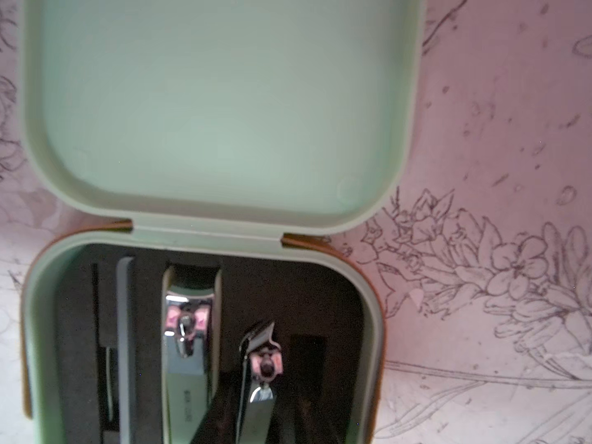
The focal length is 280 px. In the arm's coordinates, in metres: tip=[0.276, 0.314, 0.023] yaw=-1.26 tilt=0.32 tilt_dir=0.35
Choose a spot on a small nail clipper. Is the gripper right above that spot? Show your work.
Small nail clipper: pixel (256, 412)
Spot straight below the gripper: (266, 399)
Gap right in the image ≈ -0.004 m
Gap up in the image ≈ -0.005 m
Image right, in the arm's axes = (cos(yaw), sin(yaw)) = (cos(-1.26), sin(-1.26)) = (0.306, -0.952)
Image up, in the arm's axes = (-sin(yaw), cos(yaw)) = (0.952, 0.306)
Move = gap right × image right + gap up × image up = -0.004 × (0.306, -0.952) + (-0.005) × (0.952, 0.306) = (-0.006, 0.002) m
New position = tip + move = (0.276, 0.314) + (-0.006, 0.002) = (0.270, 0.316) m
Distance to move = √((-0.006)² + 0.002²) = 0.006 m
Lined up (within 0.02 m)? 0.006 < 0.02, so yes
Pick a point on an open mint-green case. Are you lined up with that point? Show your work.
Open mint-green case: pixel (37, 343)
Spot straight below the gripper: (266, 399)
Gap right in the image ≈ -0.077 m
Gap up in the image ≈ 0.017 m
Image right, in the arm's axes = (cos(yaw), sin(yaw)) = (cos(-1.26), sin(-1.26)) = (0.306, -0.952)
Image up, in the arm's axes = (-sin(yaw), cos(yaw)) = (0.952, 0.306)
Move = gap right × image right + gap up × image up = -0.077 × (0.306, -0.952) + 0.017 × (0.952, 0.306) = (-0.007, 0.079) m
New position = tip + move = (0.276, 0.314) + (-0.007, 0.079) = (0.269, 0.393) m
Distance to move = √((-0.007)² + 0.079²) = 0.079 m
Lined up (within 0.02 m)? 0.079 ≥ 0.02, so no
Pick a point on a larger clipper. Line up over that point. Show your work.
Larger clipper: pixel (189, 364)
Spot straight below the gripper: (266, 399)
Gap right in the image ≈ -0.027 m
Gap up in the image ≈ 0.012 m
Image right, in the arm's axes = (cos(yaw), sin(yaw)) = (cos(-1.26), sin(-1.26)) = (0.306, -0.952)
Image up, in the arm's axes = (-sin(yaw), cos(yaw)) = (0.952, 0.306)
Move = gap right × image right + gap up × image up = -0.027 × (0.306, -0.952) + 0.012 × (0.952, 0.306) = (0.003, 0.029) m
New position = tip + move = (0.276, 0.314) + (0.003, 0.029) = (0.279, 0.343) m
Distance to move = √(0.003² + 0.029²) = 0.029 m
Lined up already (within 0.02 m)? 0.029 ≥ 0.02, so no
